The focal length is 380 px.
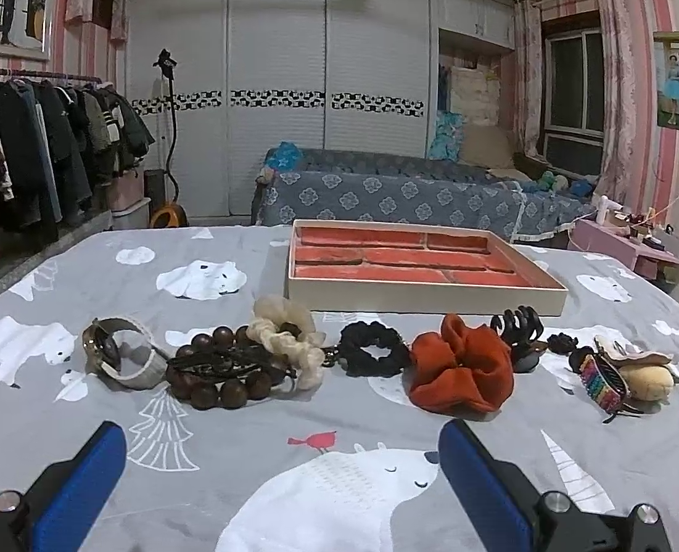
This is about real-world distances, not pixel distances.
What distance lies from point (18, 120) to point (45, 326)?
1.473 m

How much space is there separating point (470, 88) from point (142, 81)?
3.280 m

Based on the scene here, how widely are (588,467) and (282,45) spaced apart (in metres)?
3.745

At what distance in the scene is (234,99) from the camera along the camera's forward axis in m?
3.219

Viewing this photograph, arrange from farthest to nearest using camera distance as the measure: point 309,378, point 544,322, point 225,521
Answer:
point 544,322, point 309,378, point 225,521

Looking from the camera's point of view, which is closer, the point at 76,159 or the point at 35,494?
the point at 35,494

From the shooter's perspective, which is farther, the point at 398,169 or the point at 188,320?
the point at 398,169

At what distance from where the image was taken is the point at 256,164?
3.479 m

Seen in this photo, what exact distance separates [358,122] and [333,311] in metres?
3.434

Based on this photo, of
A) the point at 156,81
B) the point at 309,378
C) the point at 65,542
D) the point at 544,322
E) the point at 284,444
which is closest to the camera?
the point at 65,542

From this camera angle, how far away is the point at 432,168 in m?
3.362

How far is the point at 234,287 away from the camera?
16.35 inches

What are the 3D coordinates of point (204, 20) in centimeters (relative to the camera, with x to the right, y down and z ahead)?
(-115.1, -248.2, 284.8)

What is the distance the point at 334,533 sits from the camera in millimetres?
155

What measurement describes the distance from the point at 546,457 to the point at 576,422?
5.6 cm

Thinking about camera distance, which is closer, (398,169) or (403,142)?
(398,169)

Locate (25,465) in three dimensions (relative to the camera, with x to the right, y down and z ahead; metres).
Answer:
(-0.188, 0.113, 0.150)

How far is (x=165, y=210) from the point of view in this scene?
118.79 inches

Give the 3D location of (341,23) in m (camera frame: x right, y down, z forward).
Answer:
(0.116, -2.416, 3.051)

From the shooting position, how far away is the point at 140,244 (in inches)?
20.65

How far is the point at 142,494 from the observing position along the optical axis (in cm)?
15.7

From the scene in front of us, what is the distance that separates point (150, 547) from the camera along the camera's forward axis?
13.0 cm

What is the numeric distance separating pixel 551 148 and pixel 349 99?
204.2 cm
